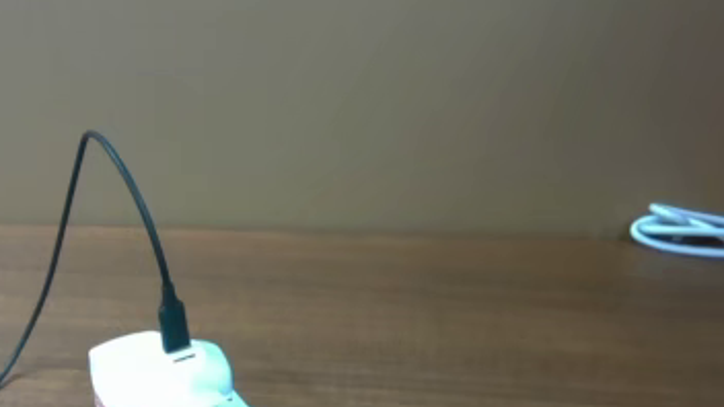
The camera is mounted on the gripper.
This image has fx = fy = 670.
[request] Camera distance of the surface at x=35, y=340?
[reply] Roughly 43.6 cm.
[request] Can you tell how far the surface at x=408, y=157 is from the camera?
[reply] It's roughly 63.0 cm from the lens.
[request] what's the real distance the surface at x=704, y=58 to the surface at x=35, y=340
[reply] Straight line: 58.4 cm.
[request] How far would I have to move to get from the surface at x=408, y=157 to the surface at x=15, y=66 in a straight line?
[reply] Just about 36.4 cm.
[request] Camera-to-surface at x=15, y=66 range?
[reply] 56.6 cm from the camera.
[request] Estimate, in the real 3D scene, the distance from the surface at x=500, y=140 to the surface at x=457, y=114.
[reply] I'd say 4.8 cm.
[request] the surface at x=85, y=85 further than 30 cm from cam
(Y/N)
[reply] Y.
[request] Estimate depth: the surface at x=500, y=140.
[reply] Close to 63.1 cm.
